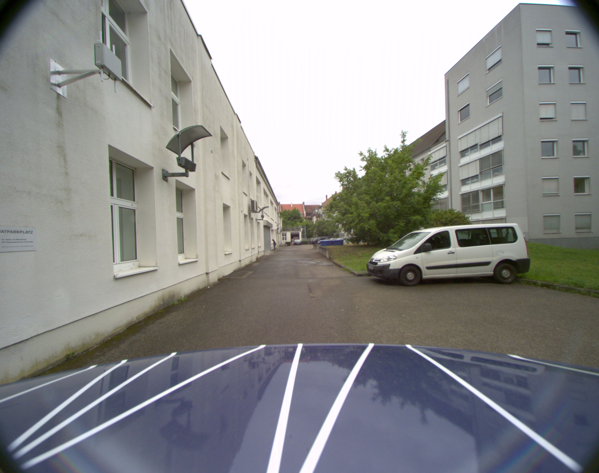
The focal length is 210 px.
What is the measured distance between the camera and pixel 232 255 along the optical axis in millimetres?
10519

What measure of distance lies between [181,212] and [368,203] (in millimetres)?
12937

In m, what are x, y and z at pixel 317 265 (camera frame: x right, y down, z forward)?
(1.13, 1.75, 13.79)

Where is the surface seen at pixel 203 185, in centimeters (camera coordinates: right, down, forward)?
(-335, -184, 723)

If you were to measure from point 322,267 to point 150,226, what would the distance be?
31.3ft

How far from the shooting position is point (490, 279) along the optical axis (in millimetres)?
6570

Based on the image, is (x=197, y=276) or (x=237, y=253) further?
(x=237, y=253)

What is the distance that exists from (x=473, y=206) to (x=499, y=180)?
3228 millimetres

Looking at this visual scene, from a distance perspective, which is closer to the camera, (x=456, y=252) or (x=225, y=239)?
(x=456, y=252)

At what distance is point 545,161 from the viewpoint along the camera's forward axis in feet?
56.7

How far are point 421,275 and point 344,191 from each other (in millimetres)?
11939

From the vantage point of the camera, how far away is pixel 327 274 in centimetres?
1027

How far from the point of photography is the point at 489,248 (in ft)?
21.8

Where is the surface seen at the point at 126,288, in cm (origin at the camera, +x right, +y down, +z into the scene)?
(-325, 91, 391)

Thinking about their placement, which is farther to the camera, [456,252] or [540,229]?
[540,229]

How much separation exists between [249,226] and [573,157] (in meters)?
28.9

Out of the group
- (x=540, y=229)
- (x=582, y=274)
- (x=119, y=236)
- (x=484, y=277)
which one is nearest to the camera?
(x=119, y=236)

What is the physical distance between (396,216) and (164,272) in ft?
45.6

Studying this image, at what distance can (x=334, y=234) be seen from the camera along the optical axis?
70351 mm

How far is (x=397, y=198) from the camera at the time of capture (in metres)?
14.9

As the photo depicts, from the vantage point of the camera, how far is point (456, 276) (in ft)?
21.5

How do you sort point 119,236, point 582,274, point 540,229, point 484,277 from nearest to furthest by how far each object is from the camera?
point 119,236
point 484,277
point 582,274
point 540,229

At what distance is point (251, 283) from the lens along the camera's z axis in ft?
27.7
